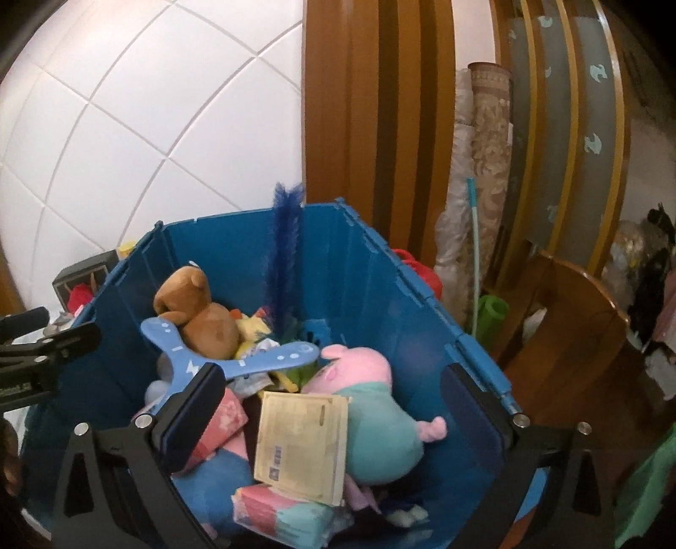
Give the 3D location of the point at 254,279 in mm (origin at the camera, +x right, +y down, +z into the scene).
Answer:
(-178, -21, 577)

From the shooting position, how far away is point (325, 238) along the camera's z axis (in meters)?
0.57

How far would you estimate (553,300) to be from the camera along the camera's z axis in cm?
59.3

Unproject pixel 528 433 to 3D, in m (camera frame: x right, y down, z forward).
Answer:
(0.060, 0.045, 0.054)

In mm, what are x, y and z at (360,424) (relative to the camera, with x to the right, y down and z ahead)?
(24, 118, 204)

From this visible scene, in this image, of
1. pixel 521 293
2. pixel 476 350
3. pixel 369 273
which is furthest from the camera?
pixel 521 293

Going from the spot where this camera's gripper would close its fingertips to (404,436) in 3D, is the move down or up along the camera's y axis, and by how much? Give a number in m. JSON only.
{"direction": "down", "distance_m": 0.090}

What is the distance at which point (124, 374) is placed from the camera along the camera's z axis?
249 millimetres

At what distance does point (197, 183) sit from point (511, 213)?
4.118 ft

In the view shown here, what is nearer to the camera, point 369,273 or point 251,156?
point 369,273

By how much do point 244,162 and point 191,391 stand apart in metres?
0.80

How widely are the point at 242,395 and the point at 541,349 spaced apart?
82.8 cm

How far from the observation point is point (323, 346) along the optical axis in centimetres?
60.2

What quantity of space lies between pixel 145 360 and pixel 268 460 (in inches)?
9.97

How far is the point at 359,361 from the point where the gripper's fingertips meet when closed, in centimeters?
17.0

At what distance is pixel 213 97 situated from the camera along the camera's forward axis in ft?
1.87

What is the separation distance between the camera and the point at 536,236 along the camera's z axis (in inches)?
34.88

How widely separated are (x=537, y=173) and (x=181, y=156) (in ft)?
4.45

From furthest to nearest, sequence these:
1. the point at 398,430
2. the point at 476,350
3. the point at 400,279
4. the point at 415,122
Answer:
1. the point at 415,122
2. the point at 400,279
3. the point at 398,430
4. the point at 476,350

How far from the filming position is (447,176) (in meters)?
0.77

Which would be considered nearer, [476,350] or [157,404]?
[476,350]

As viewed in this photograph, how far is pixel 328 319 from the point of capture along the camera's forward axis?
64.6 cm

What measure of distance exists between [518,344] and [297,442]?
0.94 m

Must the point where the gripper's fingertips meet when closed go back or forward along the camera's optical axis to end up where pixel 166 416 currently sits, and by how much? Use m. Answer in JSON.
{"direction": "back", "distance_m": 0.063}

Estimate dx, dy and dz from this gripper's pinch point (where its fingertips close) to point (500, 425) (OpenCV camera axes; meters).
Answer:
(0.052, 0.006, -0.068)

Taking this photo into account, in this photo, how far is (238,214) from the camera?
0.50 metres
